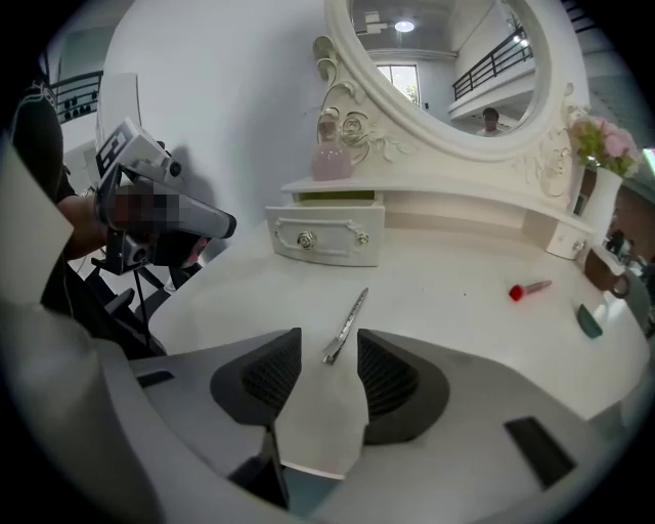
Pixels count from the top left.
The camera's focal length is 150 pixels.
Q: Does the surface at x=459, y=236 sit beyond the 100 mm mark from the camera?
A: Yes.
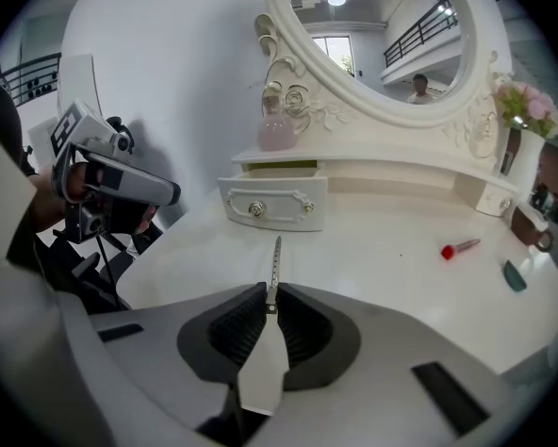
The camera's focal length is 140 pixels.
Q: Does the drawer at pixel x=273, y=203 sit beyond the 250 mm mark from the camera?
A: No.
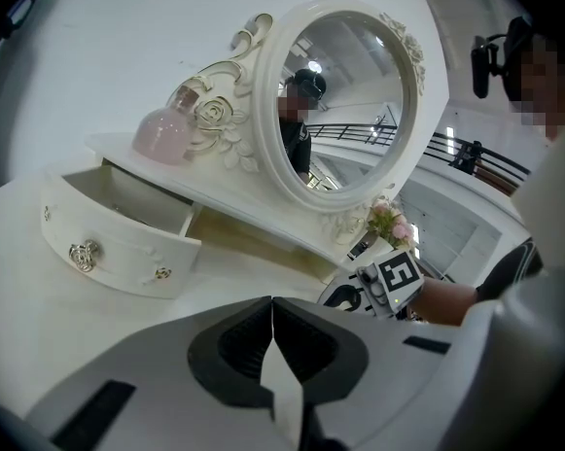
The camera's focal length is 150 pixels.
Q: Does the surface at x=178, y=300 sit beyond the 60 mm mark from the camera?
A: Yes.
